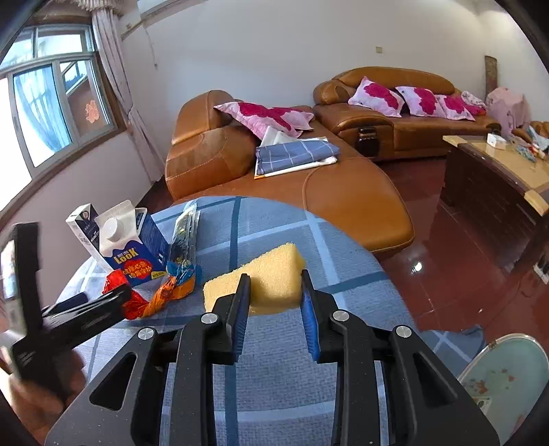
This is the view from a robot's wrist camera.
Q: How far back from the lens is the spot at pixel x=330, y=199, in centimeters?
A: 69.7cm
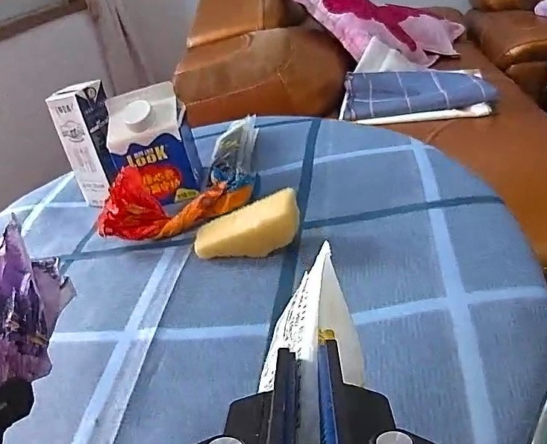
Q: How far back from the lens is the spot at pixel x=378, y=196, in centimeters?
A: 35.9cm
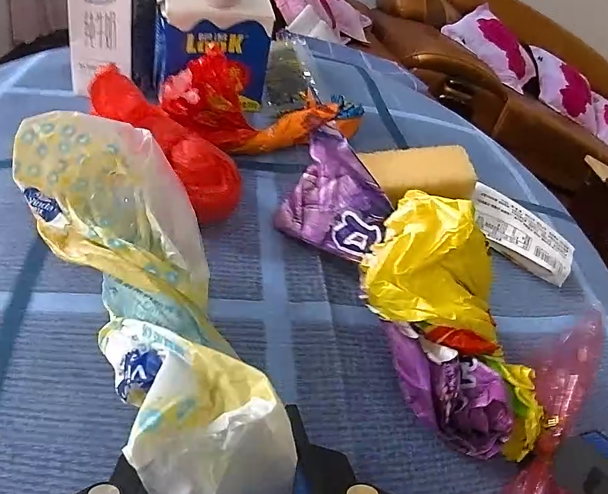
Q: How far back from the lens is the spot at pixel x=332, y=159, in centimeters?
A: 18.2cm
